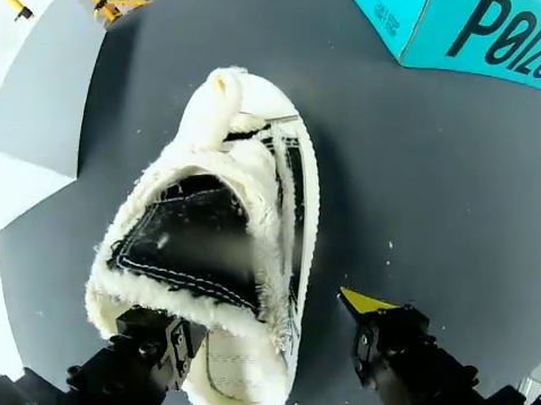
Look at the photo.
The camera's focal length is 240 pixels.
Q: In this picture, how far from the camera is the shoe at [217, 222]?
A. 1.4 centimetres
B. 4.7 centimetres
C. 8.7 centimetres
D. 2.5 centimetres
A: C. 8.7 centimetres
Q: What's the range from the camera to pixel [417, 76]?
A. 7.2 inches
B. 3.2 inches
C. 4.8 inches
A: A. 7.2 inches
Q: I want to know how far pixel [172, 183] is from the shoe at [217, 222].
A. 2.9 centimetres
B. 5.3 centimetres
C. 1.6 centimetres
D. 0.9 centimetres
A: A. 2.9 centimetres
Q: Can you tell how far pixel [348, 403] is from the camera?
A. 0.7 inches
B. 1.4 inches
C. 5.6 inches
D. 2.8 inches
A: C. 5.6 inches
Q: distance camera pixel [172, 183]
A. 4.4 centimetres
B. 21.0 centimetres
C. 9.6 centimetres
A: C. 9.6 centimetres
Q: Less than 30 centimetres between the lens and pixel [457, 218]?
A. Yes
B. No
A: A. Yes
